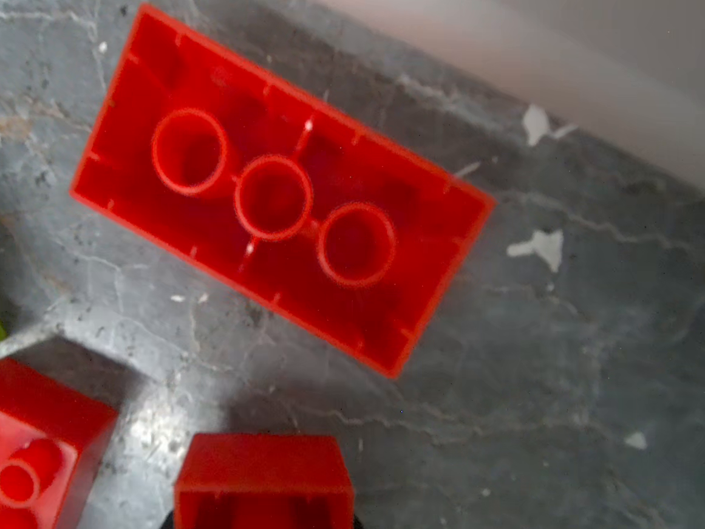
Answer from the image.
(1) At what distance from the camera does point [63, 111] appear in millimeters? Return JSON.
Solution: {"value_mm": 82}
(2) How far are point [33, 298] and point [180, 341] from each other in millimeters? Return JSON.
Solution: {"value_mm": 37}
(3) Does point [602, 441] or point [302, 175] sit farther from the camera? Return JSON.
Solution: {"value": "point [602, 441]"}
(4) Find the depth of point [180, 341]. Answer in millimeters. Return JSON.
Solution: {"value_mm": 89}
